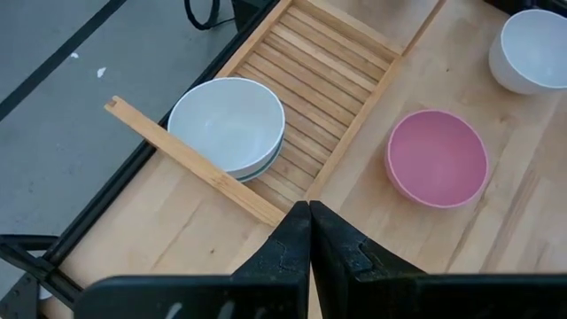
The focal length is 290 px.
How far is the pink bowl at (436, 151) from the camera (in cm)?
44.6
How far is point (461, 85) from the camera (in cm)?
52.9
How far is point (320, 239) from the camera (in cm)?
8.1
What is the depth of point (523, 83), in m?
0.465
